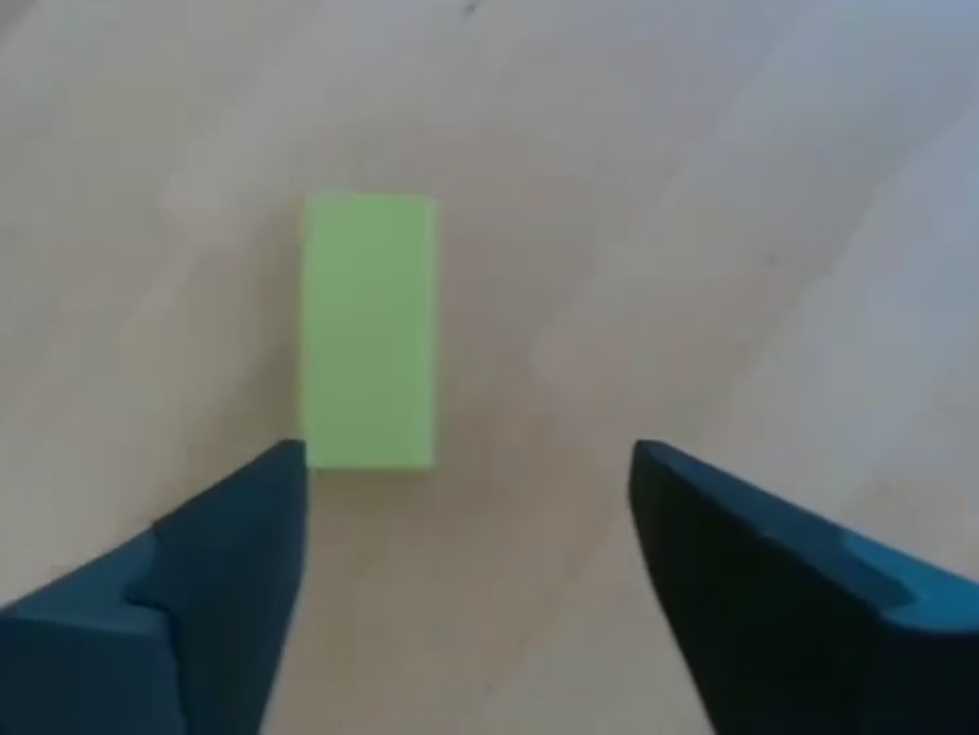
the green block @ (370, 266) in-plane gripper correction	left: 2 centimetres / up: 2 centimetres
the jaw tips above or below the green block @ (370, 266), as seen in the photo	below
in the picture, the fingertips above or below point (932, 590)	above
